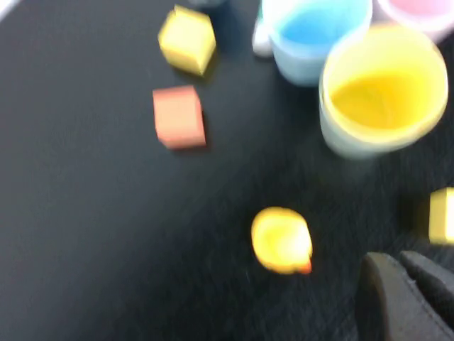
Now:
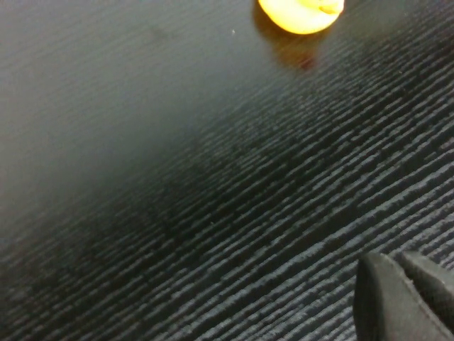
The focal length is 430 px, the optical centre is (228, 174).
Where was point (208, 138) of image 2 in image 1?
out of view
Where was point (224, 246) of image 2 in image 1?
out of view
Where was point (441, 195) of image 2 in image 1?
out of view
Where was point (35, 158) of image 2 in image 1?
out of view
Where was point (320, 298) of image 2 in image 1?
out of view
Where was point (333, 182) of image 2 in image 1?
out of view
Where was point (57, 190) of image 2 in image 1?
out of view
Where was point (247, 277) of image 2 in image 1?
out of view
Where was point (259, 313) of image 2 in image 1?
out of view
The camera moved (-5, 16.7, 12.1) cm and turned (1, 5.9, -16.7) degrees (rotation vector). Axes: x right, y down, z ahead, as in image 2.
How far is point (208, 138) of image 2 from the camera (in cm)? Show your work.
Same point in image 1: out of view, so can't triangulate
Depth by eye ≈ 22.3 cm
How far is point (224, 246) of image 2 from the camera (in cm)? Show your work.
Same point in image 1: out of view, so can't triangulate
Depth by eye ≈ 20.8 cm
